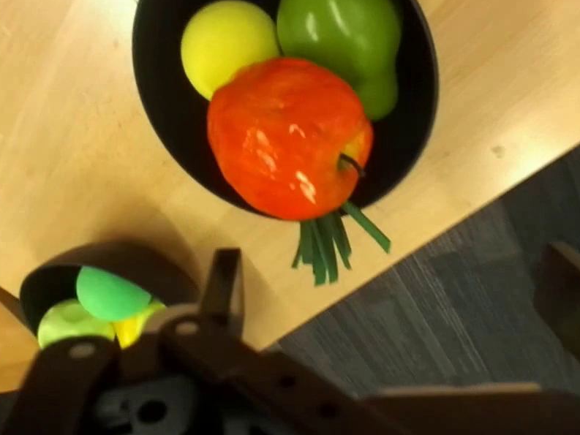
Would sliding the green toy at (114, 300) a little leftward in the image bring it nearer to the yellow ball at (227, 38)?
no
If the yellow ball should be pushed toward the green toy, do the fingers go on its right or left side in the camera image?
right
